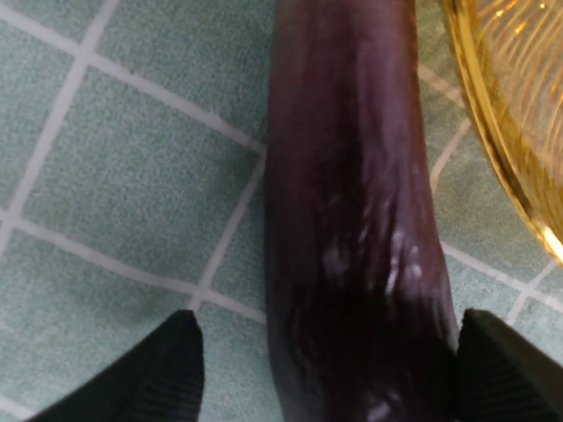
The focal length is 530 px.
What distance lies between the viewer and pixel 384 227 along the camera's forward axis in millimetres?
101

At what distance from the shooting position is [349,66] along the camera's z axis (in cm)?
9.9

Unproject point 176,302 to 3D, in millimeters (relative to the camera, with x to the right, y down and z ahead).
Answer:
(-26, 23, 134)

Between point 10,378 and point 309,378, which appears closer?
point 309,378

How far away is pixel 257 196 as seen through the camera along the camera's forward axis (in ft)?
0.446

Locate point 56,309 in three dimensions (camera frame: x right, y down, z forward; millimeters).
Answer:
(-52, 23, 127)

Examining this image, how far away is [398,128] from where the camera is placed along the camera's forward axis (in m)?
0.102

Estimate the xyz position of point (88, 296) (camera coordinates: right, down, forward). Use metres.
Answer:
(-0.045, 0.020, 0.129)

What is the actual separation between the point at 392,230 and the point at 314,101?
0.029m

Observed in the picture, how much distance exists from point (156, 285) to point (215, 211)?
23 millimetres

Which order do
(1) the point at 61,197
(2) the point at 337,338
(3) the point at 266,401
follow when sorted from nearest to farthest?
(2) the point at 337,338, (1) the point at 61,197, (3) the point at 266,401

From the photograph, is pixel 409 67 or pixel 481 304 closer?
pixel 409 67

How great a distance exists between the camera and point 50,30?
11.9cm

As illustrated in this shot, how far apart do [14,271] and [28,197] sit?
0.056ft

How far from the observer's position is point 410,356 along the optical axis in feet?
0.340

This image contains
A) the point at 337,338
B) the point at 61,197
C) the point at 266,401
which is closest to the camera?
the point at 337,338

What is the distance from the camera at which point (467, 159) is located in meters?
0.151

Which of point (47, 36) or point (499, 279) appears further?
point (499, 279)

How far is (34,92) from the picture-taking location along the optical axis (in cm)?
12.0

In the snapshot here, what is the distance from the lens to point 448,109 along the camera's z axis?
14.7 centimetres

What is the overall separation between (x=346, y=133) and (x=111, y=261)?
0.216ft

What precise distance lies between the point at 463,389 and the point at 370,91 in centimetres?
6.4

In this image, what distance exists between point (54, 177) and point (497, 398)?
4.05 inches
